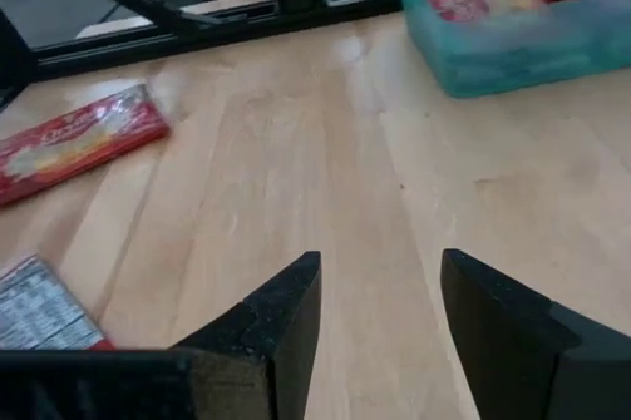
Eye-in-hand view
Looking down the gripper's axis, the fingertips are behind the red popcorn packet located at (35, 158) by 24.2 centimeters.
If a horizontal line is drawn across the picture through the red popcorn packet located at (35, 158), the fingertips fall below it.
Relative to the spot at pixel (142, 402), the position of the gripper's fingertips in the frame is higher.
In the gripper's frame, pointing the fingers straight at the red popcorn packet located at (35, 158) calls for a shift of 27.7 centimeters left and 3.6 centimeters down.
